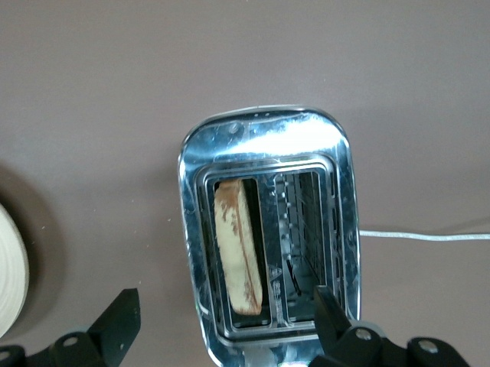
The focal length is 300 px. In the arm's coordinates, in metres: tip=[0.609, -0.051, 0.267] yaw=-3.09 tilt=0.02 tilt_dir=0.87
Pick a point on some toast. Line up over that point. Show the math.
Toast: at (239, 245)
Spot straight below the gripper: (232, 258)
Offset right in the picture ≈ 0.005 m
Offset up in the picture ≈ 0.009 m
Picture right, in the arm's axes = (cos(yaw), sin(yaw)) = (cos(-3.09), sin(-3.09)) = (-0.999, -0.052)
Picture up, in the arm's axes = (-sin(yaw), cos(yaw)) = (0.052, -0.999)
Move = offset right · picture right + offset up · picture up = 0.005 · (-0.999, -0.052) + 0.009 · (0.052, -0.999) = (-0.005, -0.009) m
Target = tip + move = (0.609, -0.051) + (-0.005, -0.009) = (0.604, -0.060) m
Distance to move = √((-0.005)² + (-0.009)²) = 0.010 m
Lined up before the move (within 0.02 m)? 0.010 < 0.02, so yes
